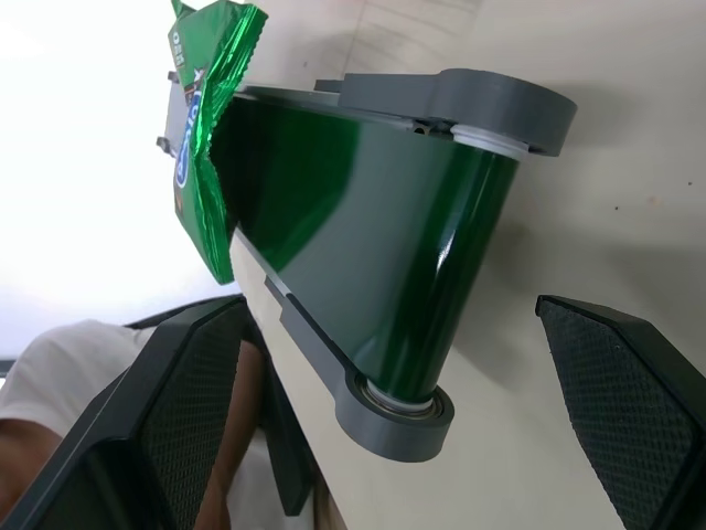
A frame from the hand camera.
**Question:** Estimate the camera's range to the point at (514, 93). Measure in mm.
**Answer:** about 98 mm

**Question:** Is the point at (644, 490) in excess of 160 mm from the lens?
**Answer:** no

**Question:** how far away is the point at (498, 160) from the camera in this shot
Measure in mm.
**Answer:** about 106 mm

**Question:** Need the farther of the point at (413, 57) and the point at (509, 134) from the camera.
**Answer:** the point at (413, 57)

